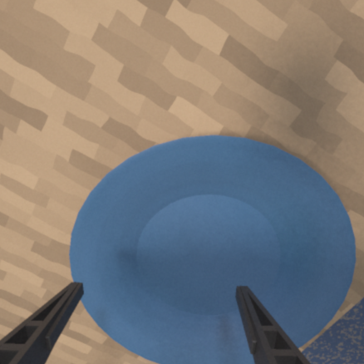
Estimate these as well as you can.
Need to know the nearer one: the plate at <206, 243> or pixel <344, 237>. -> Pixel <344, 237> is the nearer one.
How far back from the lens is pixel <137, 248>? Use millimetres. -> Looks like 156mm.
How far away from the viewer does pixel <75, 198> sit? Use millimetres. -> Depth: 152mm.
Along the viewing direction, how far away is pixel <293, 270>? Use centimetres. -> Close to 15.1cm.
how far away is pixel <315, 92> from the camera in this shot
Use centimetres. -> I'd say 12.8cm.
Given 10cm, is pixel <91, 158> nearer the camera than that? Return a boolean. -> False
